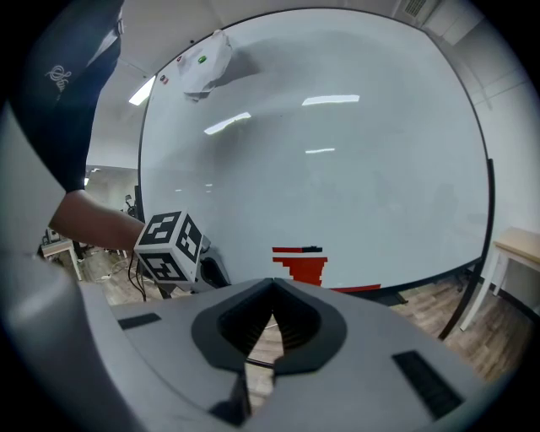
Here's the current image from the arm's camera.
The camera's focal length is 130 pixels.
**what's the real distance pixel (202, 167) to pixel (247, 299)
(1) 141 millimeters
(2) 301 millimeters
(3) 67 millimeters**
2

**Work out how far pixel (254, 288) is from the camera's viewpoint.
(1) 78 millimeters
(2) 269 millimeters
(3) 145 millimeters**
1

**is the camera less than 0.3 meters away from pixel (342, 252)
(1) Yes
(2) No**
1

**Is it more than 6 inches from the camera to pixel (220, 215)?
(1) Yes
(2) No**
1

